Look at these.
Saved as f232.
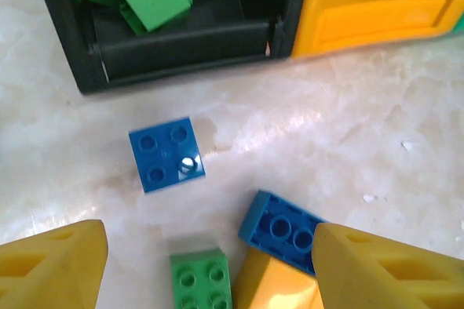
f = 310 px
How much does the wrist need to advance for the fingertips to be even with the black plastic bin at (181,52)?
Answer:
3.7 inches
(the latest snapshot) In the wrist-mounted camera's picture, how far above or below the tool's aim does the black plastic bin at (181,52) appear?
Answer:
up by 1.4 inches
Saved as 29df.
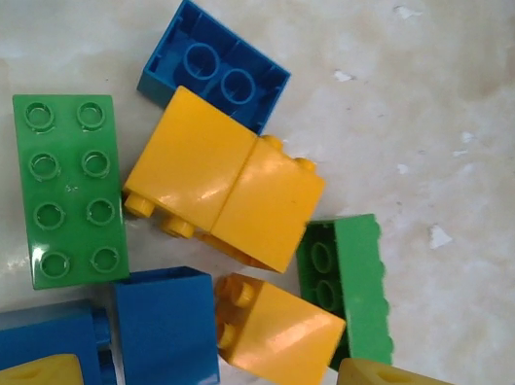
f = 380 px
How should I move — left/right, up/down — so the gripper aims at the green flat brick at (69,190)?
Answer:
left by 1.8 inches, up by 1.2 inches
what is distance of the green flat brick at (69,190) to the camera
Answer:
4.9 inches
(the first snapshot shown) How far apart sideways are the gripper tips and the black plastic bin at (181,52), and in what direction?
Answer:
left by 0.6 inches
